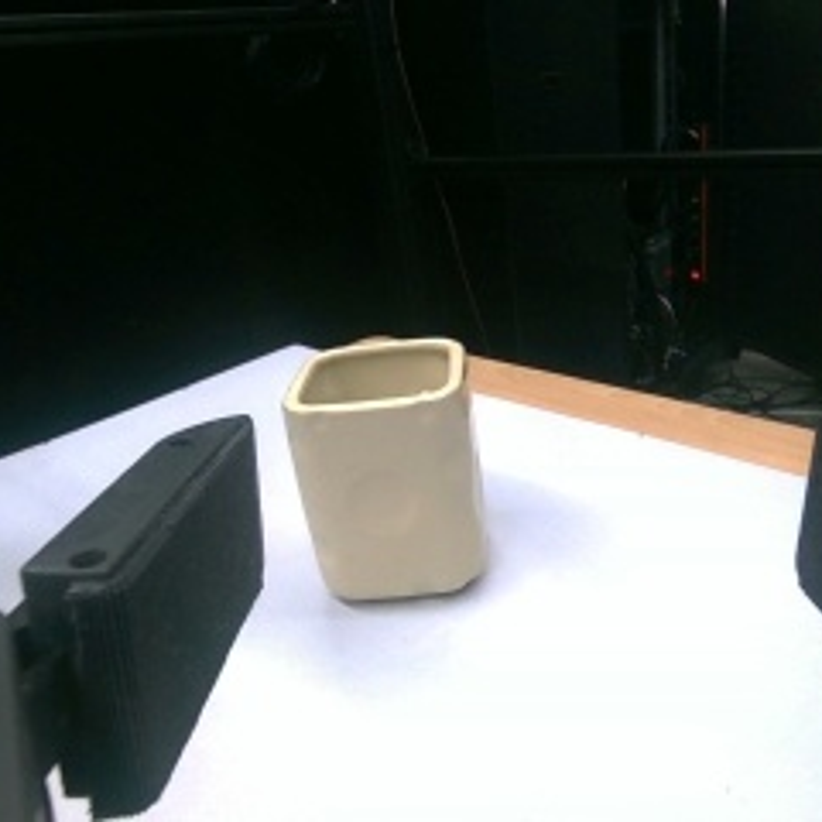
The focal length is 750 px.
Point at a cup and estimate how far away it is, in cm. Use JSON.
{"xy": [385, 467], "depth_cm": 32.5}
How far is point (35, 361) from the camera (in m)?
1.120
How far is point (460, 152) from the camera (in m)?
1.557
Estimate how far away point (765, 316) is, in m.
2.066
